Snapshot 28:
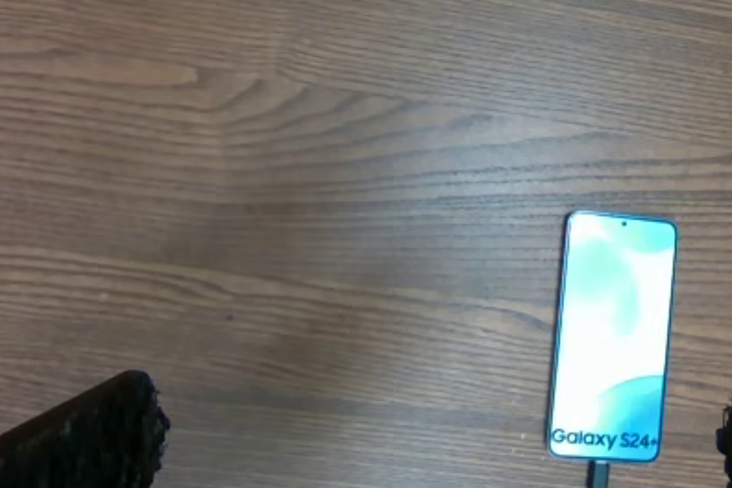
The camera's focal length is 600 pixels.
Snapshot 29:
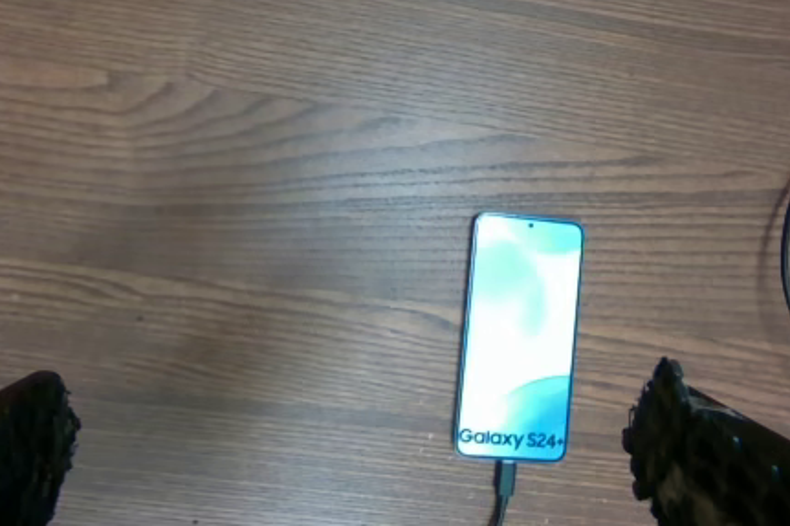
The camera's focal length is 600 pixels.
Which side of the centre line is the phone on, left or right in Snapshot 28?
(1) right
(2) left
(1) right
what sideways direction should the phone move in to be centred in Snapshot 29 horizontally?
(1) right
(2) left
(2) left
